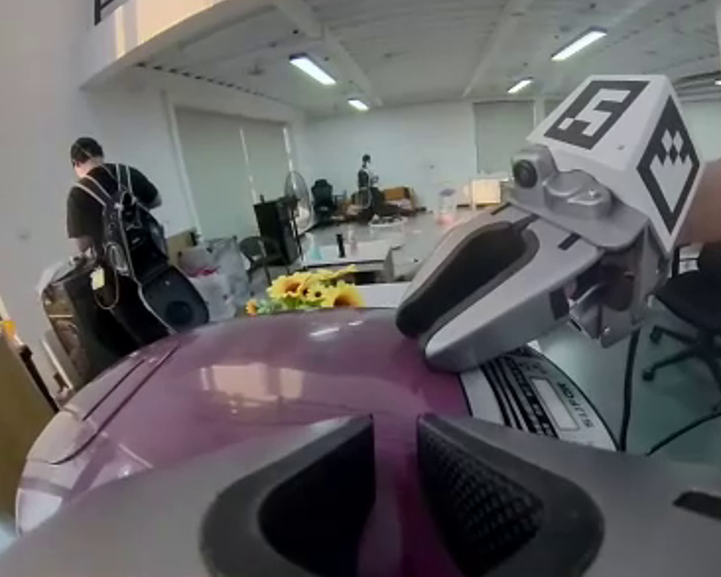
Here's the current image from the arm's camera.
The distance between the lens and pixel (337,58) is 312.9 cm.
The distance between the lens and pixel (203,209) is 368.2 cm.
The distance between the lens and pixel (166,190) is 304.6 cm.
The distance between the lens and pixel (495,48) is 287.3 cm.
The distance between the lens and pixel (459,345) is 13.9 cm.
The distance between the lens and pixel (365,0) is 200.1 cm.
